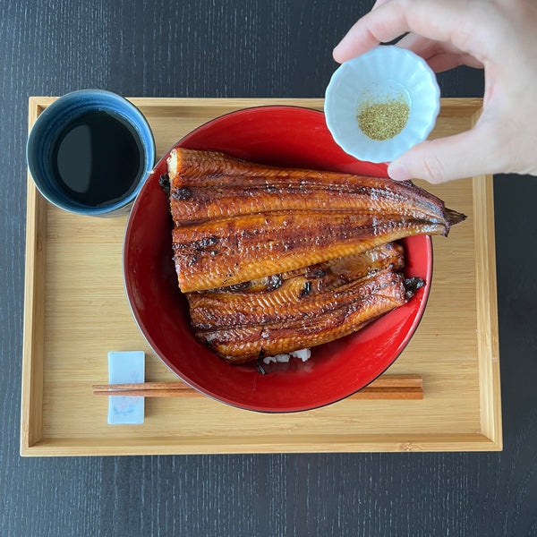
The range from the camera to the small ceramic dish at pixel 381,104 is 44.3 centimetres.
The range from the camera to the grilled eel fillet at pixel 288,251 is 45.4 centimetres.
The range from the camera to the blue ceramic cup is 49.1 centimetres.
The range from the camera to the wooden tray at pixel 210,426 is 50.5 centimetres.
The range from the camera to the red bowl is 47.3 centimetres.
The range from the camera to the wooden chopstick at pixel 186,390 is 49.6 centimetres.
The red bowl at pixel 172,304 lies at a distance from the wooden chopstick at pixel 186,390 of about 6.3 centimetres.
